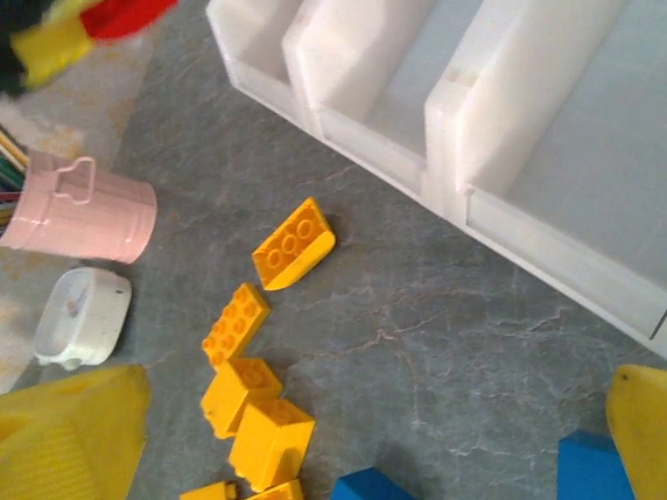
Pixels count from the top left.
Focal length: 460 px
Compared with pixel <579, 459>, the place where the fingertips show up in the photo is higher.
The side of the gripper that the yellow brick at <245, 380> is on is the left.
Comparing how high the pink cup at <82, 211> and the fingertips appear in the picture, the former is higher.
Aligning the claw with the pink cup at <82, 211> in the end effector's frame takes 26.6 cm left and 10.1 cm down.
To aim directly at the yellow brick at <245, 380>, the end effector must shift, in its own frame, down.
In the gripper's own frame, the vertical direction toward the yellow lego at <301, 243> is down.
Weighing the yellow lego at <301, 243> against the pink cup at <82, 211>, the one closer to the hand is the yellow lego.
